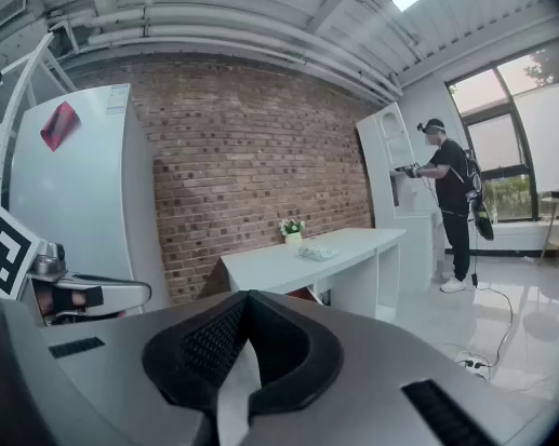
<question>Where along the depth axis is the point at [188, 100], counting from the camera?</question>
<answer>0.897 m</answer>
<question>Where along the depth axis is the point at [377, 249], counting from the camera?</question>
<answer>0.897 m</answer>
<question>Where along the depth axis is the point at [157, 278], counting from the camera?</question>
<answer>0.656 m</answer>
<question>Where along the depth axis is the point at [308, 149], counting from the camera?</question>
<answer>1.433 m</answer>
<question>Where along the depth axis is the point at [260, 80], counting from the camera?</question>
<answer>1.184 m</answer>
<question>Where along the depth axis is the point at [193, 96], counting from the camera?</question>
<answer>0.910 m</answer>
